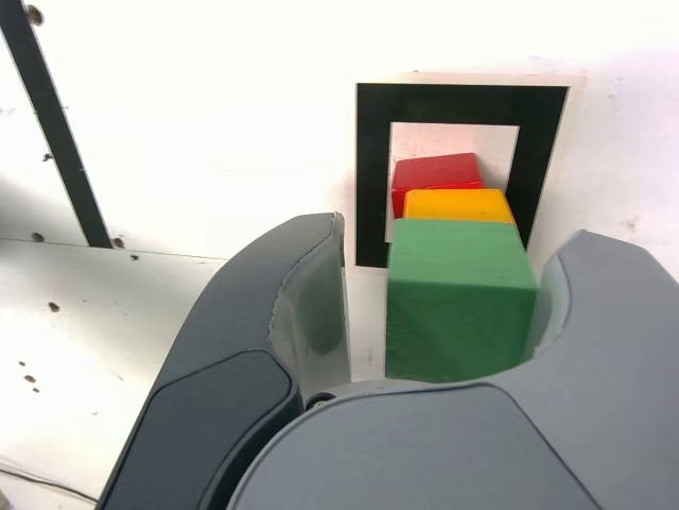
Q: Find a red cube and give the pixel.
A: x=436, y=173
